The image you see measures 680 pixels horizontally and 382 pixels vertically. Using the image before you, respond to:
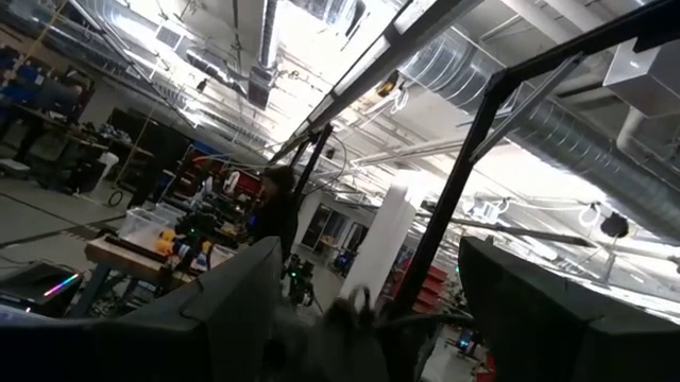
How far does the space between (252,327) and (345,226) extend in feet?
18.419

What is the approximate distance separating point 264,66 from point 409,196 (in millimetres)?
2740

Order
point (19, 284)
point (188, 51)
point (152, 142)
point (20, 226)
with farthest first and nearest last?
point (152, 142) → point (188, 51) → point (20, 226) → point (19, 284)

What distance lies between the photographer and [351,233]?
222.98 inches

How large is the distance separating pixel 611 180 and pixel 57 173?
6.677 metres

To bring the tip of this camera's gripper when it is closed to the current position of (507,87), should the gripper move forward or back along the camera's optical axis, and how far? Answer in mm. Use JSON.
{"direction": "forward", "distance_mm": 713}

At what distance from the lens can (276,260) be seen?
0.322 feet

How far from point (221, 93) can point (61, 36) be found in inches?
100.07

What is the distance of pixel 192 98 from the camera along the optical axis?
5.666 metres

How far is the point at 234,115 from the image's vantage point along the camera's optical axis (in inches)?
226.63

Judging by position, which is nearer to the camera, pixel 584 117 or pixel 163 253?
pixel 163 253

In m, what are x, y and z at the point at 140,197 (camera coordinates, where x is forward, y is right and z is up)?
(5.393, -3.176, -0.062)

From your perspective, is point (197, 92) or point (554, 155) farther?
point (197, 92)

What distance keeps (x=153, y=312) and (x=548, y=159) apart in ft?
10.903

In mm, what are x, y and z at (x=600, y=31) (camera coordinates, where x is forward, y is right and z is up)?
(601, 457, 288)

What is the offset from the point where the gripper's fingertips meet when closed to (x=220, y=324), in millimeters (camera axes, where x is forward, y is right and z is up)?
(-46, -33, -5)

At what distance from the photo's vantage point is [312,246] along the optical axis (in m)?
5.593

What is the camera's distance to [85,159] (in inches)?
203.25

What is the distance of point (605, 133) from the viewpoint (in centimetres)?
290.2

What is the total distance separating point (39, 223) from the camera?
140.65 inches

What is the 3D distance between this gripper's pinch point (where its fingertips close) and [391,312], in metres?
0.746

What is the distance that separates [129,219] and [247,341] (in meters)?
2.130

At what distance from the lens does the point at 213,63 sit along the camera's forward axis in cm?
503.9

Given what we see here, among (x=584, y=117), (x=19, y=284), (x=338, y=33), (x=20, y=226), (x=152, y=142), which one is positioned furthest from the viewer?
(x=152, y=142)

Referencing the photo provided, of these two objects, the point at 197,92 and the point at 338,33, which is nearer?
the point at 338,33

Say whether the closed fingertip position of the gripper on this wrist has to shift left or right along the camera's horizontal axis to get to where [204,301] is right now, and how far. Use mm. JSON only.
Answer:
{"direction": "left", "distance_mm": 36}

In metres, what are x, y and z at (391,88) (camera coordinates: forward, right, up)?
(3.658, 0.524, 1.121)
